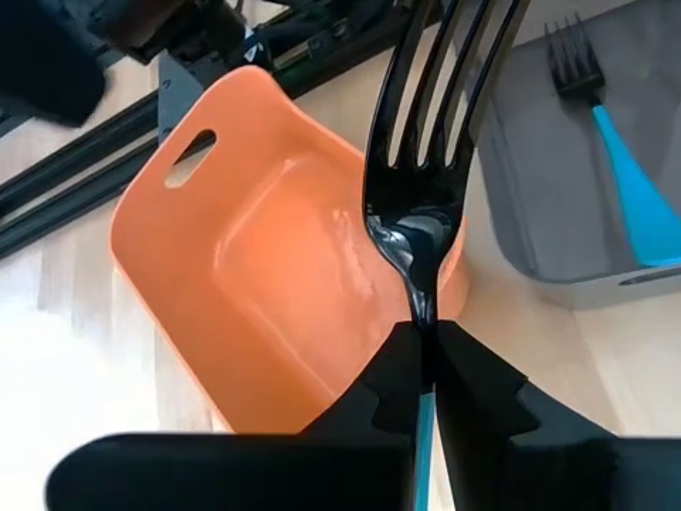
> How much farther into the scene does the point at column 485, row 358 lie than the point at column 200, row 479?
A. 25 mm
B. 44 mm
C. 14 mm
B. 44 mm
> For this image, determine the depth of the point at column 561, row 415.
A. 35 mm
B. 60 mm
C. 105 mm
D. 182 mm
B. 60 mm
> How far does the camera sit from the point at column 158, row 273?
A. 602 mm
B. 297 mm
B. 297 mm
> I want to know how far the point at column 439, row 165 is from the camera.
A. 61 mm
B. 182 mm
C. 105 mm
C. 105 mm
> How far into the scene is the point at column 151, row 70, counting from the camera?
A. 261 mm
B. 462 mm
B. 462 mm
> If I drew a straight line from the point at column 158, row 273 to the point at column 561, row 415, how long would it be?
A. 277 mm
B. 466 mm
A. 277 mm
> distance from camera to the point at column 576, row 139?
A. 117 mm
B. 252 mm
B. 252 mm
